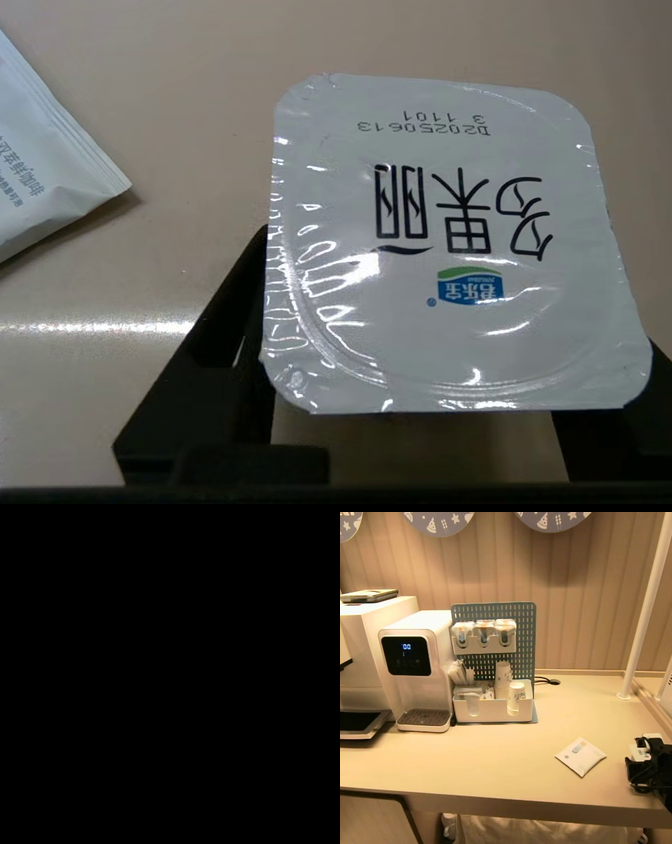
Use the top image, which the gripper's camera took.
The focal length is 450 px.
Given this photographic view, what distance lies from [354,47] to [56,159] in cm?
11.2

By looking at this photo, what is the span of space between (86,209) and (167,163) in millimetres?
28

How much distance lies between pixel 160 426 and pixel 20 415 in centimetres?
7.3

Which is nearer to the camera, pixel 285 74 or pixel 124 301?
pixel 124 301

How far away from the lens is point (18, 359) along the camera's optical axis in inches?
4.83

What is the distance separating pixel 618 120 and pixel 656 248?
56 millimetres

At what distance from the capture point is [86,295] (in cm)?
13.1

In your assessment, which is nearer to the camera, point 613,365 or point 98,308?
point 613,365

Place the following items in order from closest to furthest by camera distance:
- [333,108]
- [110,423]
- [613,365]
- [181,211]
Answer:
[613,365] → [333,108] → [110,423] → [181,211]

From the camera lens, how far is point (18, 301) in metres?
0.13

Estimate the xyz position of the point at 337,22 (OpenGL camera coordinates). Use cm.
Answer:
(0.0, 9.3, -18.3)

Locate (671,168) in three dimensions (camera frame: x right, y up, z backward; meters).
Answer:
(0.127, 0.032, -0.163)

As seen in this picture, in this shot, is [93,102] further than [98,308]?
Yes

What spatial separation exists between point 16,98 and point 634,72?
23.1 cm

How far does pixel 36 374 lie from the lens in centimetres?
12.1

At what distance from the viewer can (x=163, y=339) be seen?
0.416 feet

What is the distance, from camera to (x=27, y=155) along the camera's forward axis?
0.14m

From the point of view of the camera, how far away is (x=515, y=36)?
18.7 cm

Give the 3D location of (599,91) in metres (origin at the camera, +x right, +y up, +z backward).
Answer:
(0.107, 0.065, -0.177)

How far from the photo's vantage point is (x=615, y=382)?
6.6cm

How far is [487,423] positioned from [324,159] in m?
0.09

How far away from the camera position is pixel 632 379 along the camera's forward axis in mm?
66

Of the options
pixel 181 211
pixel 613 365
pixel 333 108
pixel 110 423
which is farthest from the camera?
pixel 181 211
